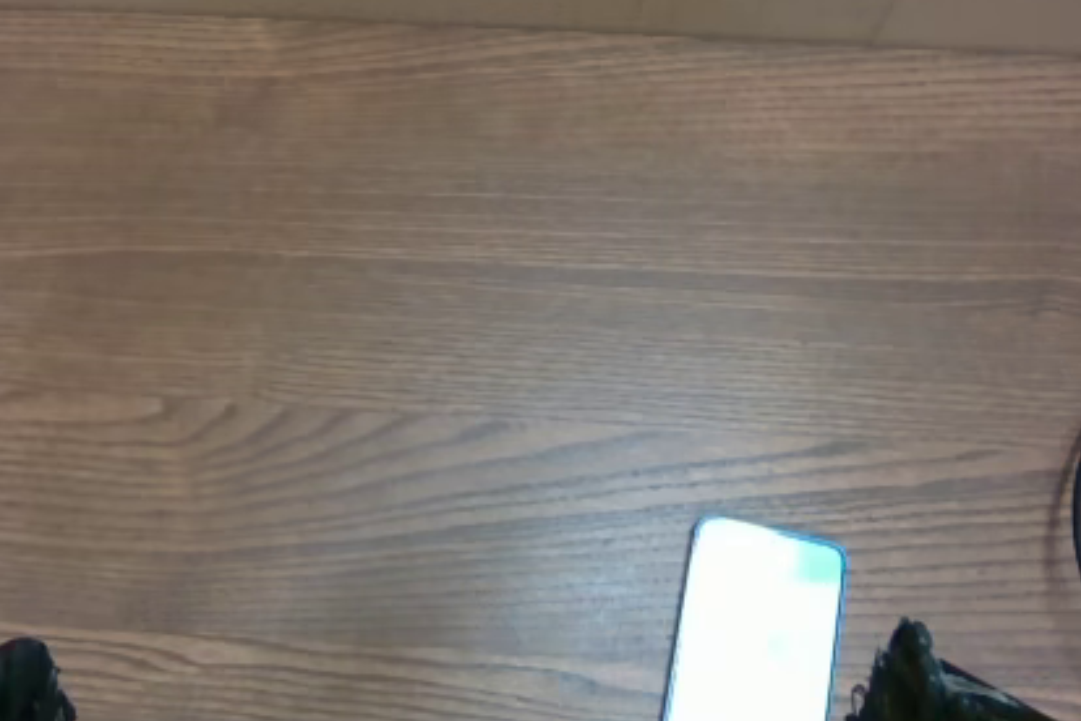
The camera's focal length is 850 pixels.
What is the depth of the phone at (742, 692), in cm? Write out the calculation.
Actual size ≈ 7.6 cm
Endpoints: (668, 683), (828, 704)
Apparent size = sqrt((828 - 668)^2 + (704 - 683)^2) = 161 px
Distance from the camera = focal length * actual size / apparent size = 850 * 7.6 / 161 = 40.1 cm
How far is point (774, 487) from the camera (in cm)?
44.0
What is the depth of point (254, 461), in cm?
44.7
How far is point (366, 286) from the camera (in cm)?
47.7
